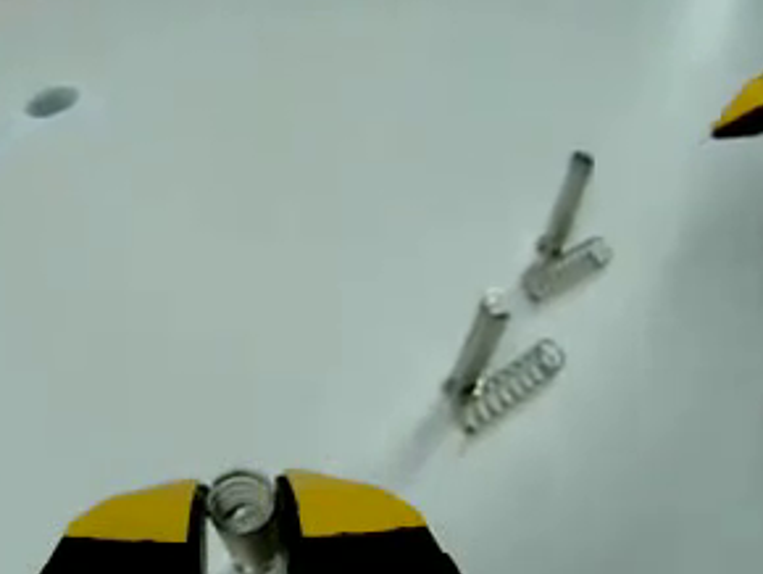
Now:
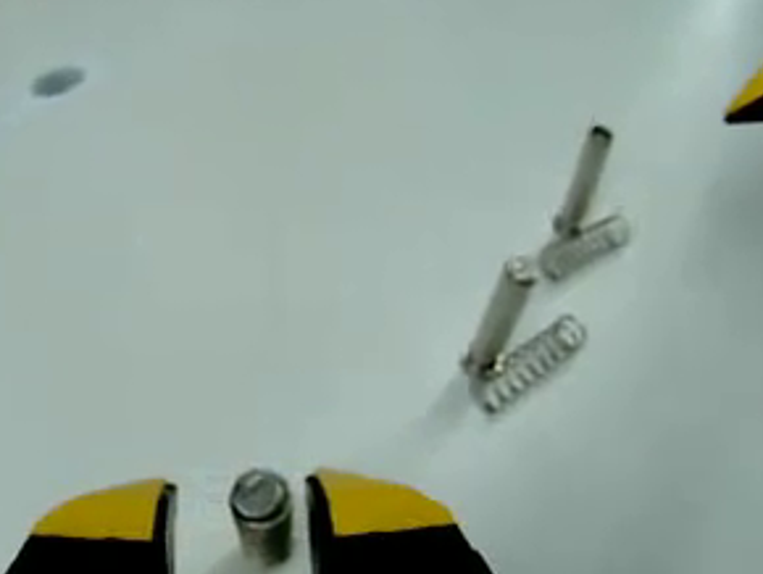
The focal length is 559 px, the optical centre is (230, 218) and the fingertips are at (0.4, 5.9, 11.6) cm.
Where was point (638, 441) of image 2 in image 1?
[615, 460]
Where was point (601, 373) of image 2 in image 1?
[582, 395]
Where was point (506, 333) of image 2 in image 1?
[485, 359]
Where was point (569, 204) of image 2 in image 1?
[551, 227]
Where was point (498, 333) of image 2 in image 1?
[477, 360]
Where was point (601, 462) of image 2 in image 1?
[579, 481]
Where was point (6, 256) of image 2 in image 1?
[6, 281]
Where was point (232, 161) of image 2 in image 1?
[224, 183]
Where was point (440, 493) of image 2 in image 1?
[410, 496]
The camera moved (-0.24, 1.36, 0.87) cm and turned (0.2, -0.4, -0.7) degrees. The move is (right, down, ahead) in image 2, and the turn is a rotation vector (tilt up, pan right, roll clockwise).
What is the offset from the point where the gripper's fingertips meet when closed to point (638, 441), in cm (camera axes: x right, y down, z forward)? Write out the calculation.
In image 1: (615, 460)
Lens distortion: too large to triangulate
Estimated depth ≈ 15.7 cm
Right of the camera ≈ 15.4 cm
Down from the camera ≈ 8.4 cm
From the fingertips = (right, down, depth) - fingertips = (15.4, 8.4, 15.7) - (0.4, 5.9, 11.6) = (15.0, 2.5, 4.1) cm
Is that point where the fingertips would close? no
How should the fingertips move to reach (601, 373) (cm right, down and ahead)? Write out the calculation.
In image 1: (582, 395)
Lens distortion: too large to triangulate
Estimated depth ≈ 18.1 cm
Right of the camera ≈ 14.8 cm
Down from the camera ≈ 6.2 cm
From the fingertips = (right, down, depth) - fingertips = (14.8, 6.2, 18.1) - (0.4, 5.9, 11.6) = (14.4, 0.3, 6.5) cm
Is that point where the fingertips would close? no
